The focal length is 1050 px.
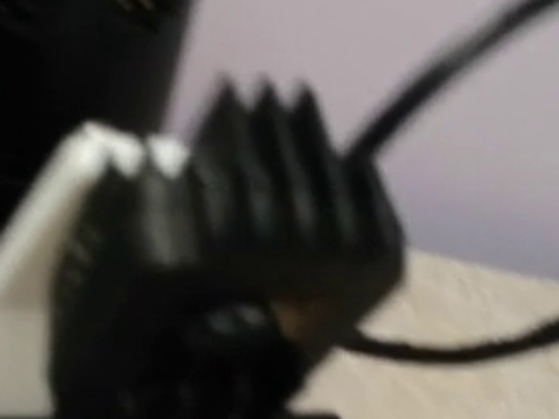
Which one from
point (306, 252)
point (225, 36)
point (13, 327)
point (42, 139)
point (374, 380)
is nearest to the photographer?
point (306, 252)

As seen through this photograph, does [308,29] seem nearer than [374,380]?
No

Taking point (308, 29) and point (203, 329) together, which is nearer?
point (203, 329)

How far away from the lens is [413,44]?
707 millimetres

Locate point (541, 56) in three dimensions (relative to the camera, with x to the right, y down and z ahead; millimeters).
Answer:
(184, -108, 727)

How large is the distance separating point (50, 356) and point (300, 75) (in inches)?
23.16

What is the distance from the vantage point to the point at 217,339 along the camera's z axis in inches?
4.98

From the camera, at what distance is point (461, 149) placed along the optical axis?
2.540 feet

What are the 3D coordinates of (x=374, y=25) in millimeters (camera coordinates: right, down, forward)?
(63, -122, 694)

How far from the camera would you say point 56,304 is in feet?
0.444

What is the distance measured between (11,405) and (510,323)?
61.2cm

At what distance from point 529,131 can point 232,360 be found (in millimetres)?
672

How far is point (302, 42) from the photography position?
27.38 inches

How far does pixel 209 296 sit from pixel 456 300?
64.0cm

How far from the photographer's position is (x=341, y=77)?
2.352 ft

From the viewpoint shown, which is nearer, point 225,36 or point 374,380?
point 374,380

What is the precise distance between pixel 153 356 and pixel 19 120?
0.093 meters

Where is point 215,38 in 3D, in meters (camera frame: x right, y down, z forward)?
(-0.042, -0.112, 0.684)

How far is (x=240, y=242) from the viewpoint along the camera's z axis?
4.27 inches

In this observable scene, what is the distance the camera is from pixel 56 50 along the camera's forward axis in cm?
19.7

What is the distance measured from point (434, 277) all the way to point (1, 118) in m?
0.572

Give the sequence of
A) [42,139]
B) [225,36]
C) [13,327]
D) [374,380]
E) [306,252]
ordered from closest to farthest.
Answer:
1. [306,252]
2. [13,327]
3. [42,139]
4. [374,380]
5. [225,36]

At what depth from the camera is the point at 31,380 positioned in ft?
0.546
